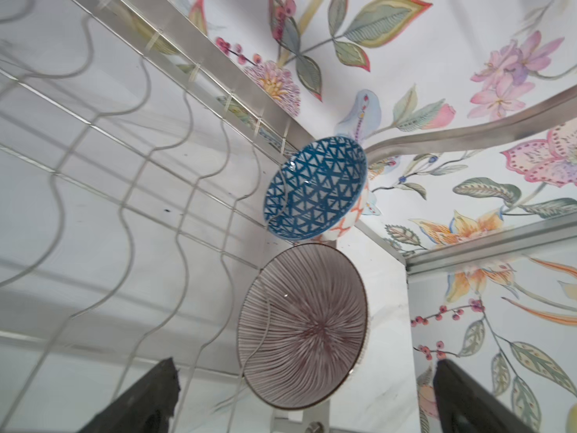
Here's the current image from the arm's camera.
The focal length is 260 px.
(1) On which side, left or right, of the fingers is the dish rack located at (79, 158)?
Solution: left
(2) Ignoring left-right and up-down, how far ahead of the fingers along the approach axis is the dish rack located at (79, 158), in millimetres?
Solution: 107
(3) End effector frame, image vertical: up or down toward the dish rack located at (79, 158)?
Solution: up
